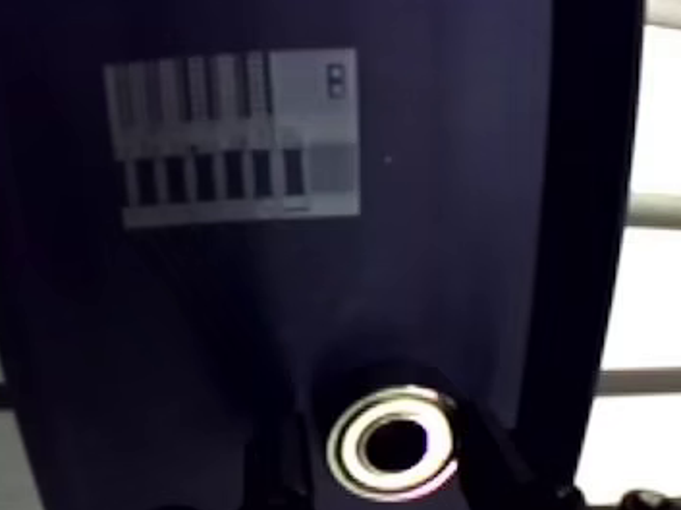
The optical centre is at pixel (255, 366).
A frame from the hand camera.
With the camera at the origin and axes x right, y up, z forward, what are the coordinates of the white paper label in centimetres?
(-0.4, 4.6, 14.5)
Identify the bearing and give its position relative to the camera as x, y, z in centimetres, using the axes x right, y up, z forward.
(3.3, -1.9, 17.9)
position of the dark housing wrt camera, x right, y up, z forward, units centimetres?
(-2.7, 0.5, 16.9)
